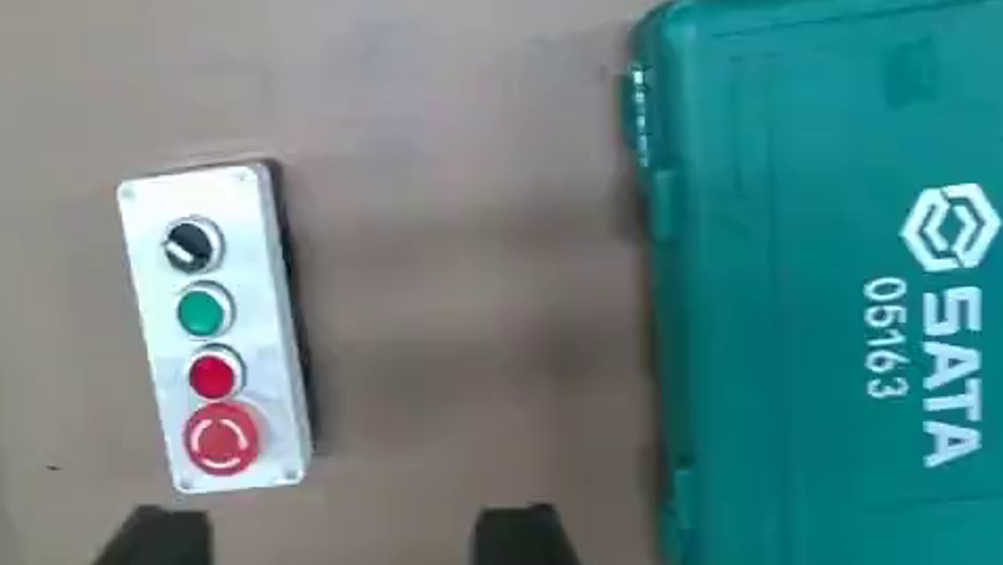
| width (the larger red emergency stop button at pixel (x=220, y=435)) | 0.038 meters |
| depth reading for the larger red emergency stop button at pixel (x=220, y=435) | 0.413 meters |
| measured depth of the green button at pixel (x=203, y=308) | 0.404 meters |
